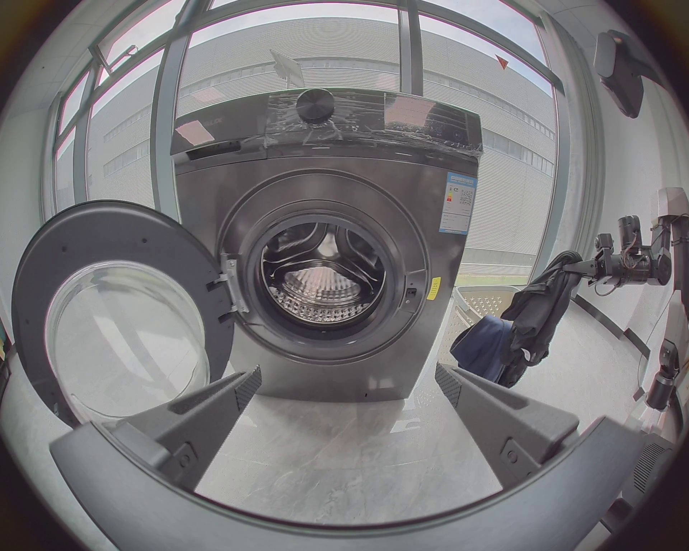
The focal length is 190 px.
The z-distance from the camera to the drum at column 320, row 276 is 0.694 meters.
The range from the camera to the point at column 412, row 417 is 0.532 meters.
The point at column 331, row 362 is more remote from the camera than the point at column 284, row 169 by 0.201 meters.
Along the camera's viewing axis, the point at column 215, row 221 is 0.311 meters out.
Looking at the point at column 255, row 155 and the point at column 445, row 251, the camera sits closer to the point at column 255, row 155.
The distance between the lens and the point at column 409, row 178 is 0.281 meters.
